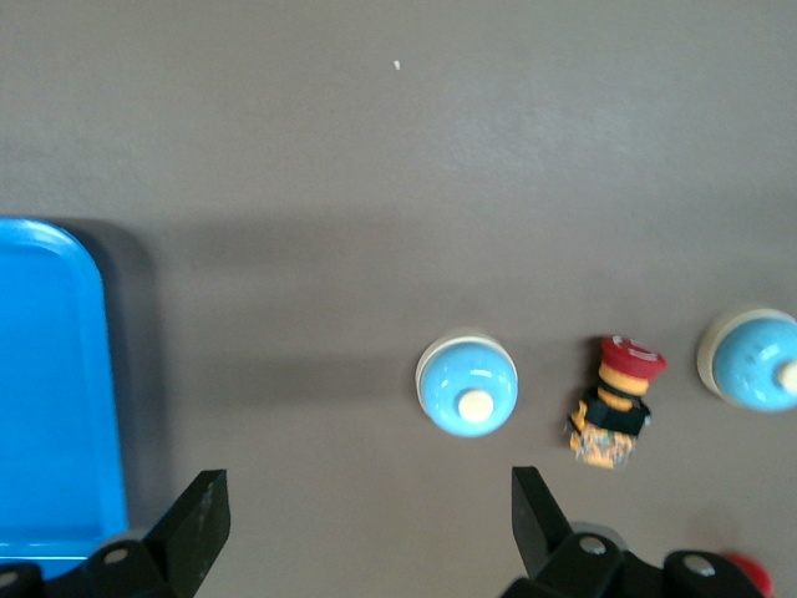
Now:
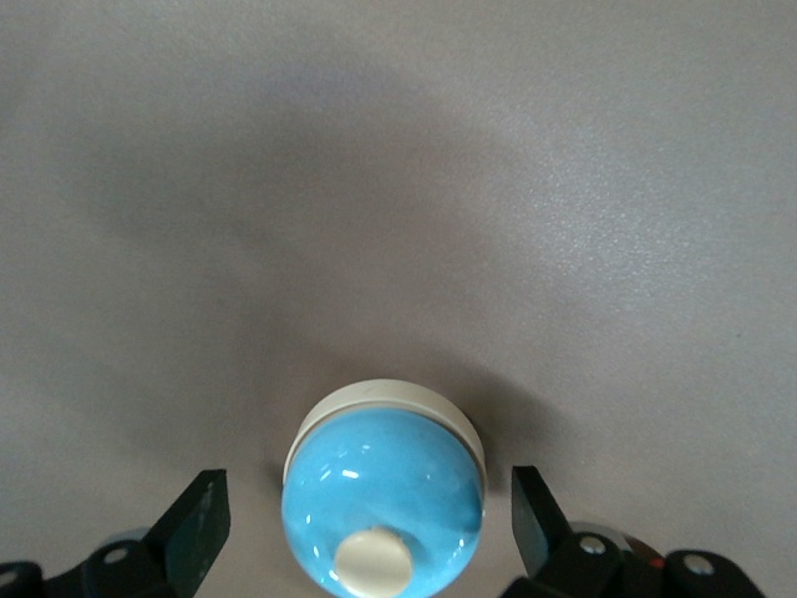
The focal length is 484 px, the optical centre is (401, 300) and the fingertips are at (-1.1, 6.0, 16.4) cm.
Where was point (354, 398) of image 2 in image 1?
[435, 349]
